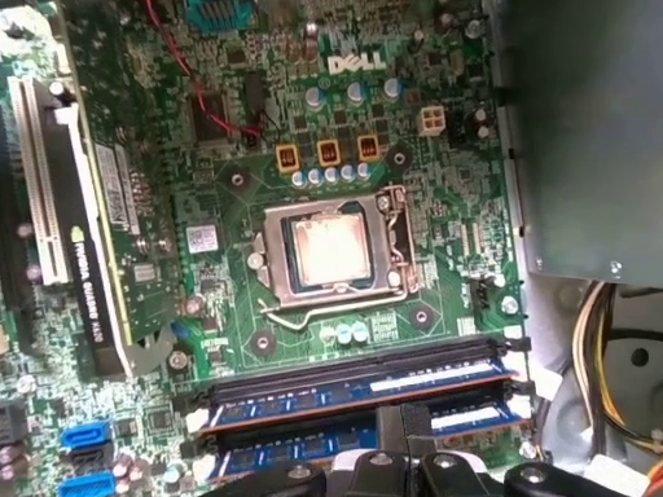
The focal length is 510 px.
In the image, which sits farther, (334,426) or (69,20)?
(334,426)

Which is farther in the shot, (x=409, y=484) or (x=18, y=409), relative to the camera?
(x=18, y=409)

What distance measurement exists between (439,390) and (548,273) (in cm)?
7.5

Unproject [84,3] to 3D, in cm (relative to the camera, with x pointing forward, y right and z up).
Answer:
(18.1, -8.4, 8.3)

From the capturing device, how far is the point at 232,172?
0.778 ft

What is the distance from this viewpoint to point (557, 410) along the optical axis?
0.838 feet

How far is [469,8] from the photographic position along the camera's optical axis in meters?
0.241

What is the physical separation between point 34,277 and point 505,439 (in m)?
0.228

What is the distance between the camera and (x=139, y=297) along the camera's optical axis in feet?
0.582

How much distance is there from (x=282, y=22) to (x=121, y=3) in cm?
6.8

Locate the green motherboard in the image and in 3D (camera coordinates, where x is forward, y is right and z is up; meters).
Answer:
(242, 146), at (0.237, -0.040, 0.046)

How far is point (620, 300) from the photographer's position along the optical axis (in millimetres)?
255

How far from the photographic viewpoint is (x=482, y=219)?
0.243m

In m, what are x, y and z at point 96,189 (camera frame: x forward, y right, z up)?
(0.163, -0.073, 0.018)

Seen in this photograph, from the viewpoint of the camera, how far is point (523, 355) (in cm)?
23.1

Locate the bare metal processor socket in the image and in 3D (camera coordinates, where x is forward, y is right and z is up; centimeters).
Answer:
[330,251], at (23.4, 0.0, -0.2)

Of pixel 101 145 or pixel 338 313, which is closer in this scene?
pixel 101 145

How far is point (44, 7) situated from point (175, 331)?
0.154 meters

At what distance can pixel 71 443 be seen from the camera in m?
0.226
